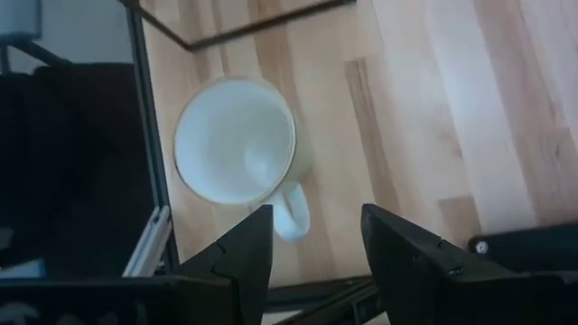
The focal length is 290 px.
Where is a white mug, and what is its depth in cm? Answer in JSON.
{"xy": [241, 147], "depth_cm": 32.2}
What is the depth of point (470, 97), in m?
0.275
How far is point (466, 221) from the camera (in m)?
0.270
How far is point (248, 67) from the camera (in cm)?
33.5
